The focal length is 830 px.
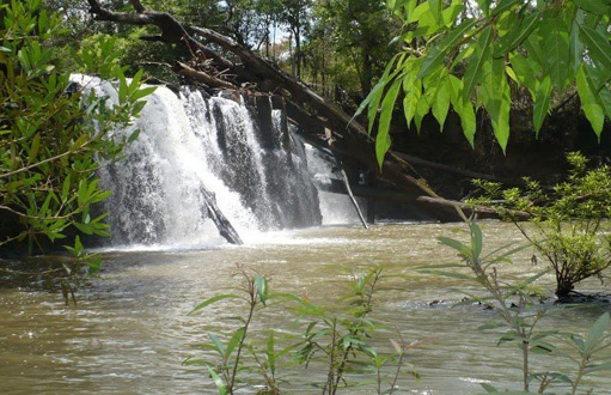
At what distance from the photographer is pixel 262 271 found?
34.2 feet

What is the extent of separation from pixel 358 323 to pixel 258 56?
57.6 ft

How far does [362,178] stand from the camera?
25.1m

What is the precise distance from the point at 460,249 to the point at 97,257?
7.49 feet

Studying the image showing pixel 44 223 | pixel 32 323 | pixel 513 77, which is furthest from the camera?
pixel 32 323

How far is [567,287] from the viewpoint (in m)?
7.54

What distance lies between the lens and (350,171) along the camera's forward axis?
2341 cm

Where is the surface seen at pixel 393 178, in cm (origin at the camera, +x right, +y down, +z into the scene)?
(200, -42, 1882)

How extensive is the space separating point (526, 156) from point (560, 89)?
79.6 ft

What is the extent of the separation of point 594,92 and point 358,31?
25324mm

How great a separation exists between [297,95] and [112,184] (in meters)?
5.03

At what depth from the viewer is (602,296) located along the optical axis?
299 inches

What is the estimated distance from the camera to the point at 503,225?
19001 millimetres

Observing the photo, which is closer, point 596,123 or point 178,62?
point 596,123

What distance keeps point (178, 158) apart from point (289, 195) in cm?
426

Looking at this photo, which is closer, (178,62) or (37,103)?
(37,103)

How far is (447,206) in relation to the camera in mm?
19090

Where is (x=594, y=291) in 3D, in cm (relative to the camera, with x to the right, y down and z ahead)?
(285, 92, 823)

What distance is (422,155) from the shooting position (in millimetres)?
25584

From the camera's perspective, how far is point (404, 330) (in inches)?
251

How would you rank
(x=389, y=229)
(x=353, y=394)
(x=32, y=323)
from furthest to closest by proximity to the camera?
(x=389, y=229)
(x=32, y=323)
(x=353, y=394)

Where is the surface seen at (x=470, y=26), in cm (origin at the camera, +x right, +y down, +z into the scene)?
(32, -33, 161)

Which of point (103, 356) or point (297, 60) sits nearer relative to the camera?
point (103, 356)
